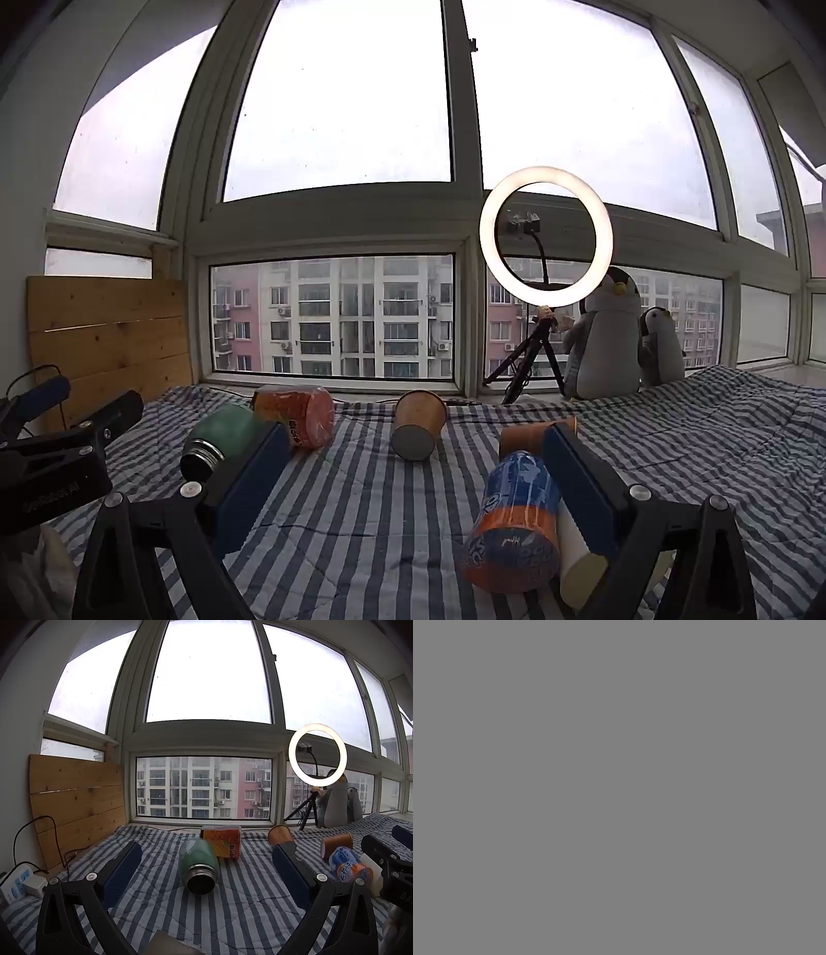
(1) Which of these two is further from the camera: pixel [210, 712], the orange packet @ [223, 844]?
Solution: Pixel [210, 712]
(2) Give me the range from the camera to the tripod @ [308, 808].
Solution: 56.5 cm
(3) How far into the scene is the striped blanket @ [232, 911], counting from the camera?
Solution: 19.6 cm
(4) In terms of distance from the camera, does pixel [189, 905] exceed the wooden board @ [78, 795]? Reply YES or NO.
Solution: NO
